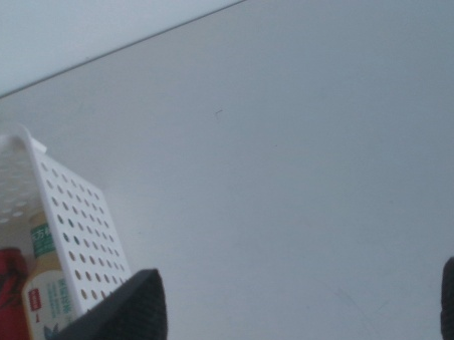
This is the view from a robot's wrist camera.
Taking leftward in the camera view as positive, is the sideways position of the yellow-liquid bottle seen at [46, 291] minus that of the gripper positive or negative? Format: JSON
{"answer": "positive"}

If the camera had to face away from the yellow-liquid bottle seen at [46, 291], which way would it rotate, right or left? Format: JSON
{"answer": "right"}

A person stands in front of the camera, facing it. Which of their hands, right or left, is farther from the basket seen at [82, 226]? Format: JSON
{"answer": "left"}

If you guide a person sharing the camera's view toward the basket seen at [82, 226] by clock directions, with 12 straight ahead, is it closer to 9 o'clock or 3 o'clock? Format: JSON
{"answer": "9 o'clock"}

